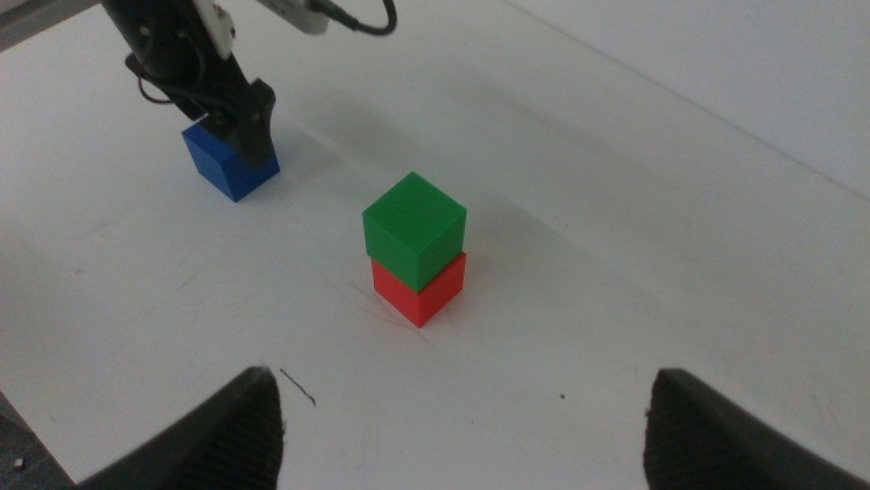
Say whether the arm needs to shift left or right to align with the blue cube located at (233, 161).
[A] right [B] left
B
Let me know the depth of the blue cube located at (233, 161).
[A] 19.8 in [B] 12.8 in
A
